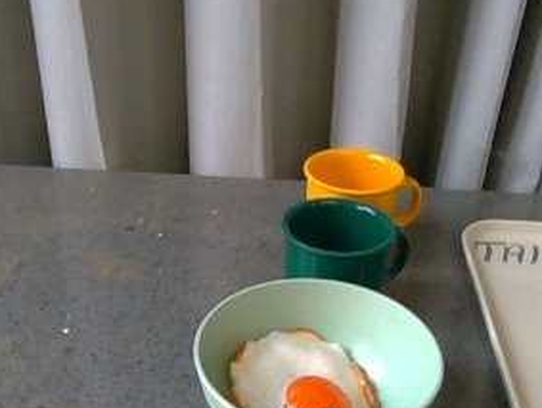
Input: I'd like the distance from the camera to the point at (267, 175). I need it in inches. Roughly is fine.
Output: ~28 inches
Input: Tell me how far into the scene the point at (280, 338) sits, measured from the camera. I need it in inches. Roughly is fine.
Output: ~17 inches
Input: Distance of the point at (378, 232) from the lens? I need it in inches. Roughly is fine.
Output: ~20 inches
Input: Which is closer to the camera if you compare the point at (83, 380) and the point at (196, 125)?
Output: The point at (83, 380)
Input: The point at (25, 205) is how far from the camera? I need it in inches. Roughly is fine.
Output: ~25 inches
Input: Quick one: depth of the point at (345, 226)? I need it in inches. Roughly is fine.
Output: ~21 inches
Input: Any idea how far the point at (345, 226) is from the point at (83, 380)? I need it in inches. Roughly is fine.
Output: ~8 inches
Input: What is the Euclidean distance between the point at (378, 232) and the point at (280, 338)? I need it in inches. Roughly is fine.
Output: ~4 inches
